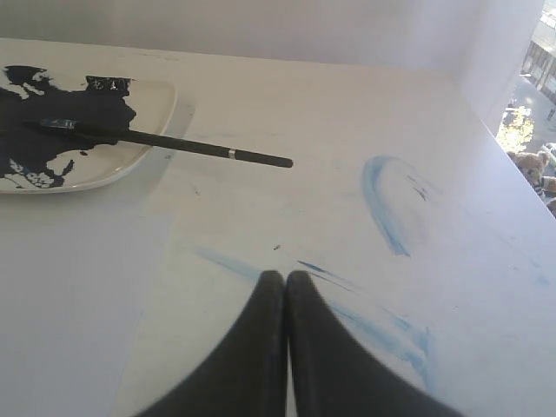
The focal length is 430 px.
Side of the paper at pixel (70, 296) with respect to the end effector: left or right?
Confirmed: left.
Side of the brush at pixel (187, 146) with respect to the end effector: left or right?
Confirmed: left.
how far do the fingers have to go forward to get to the brush at pixel (187, 146)
294 mm from the fingertips.
Please tell me the depth of the paper at pixel (70, 296) as seen from the camera.
The depth is 299 mm.
